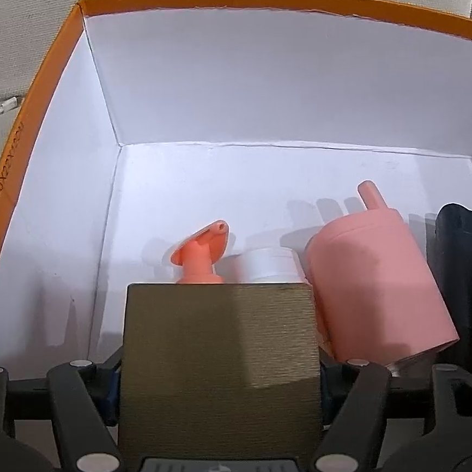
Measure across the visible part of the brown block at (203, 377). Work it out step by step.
Actual span ≈ 5.5 cm
Edge pixels: (120, 378), (319, 376)
Span in pixels = sqrt((319 - 120)^2 + (378 - 376)^2) = 199 px
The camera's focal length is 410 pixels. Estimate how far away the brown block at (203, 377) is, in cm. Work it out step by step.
Distance = focal length * actual span / span in pixels = 410 * 5.5 / 199 = 11.3 cm
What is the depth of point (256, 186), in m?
0.247
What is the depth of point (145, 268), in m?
0.222
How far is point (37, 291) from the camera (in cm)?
14.2
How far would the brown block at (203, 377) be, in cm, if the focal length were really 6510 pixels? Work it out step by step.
Distance = focal length * actual span / span in pixels = 6510 * 5.5 / 199 = 179.9 cm
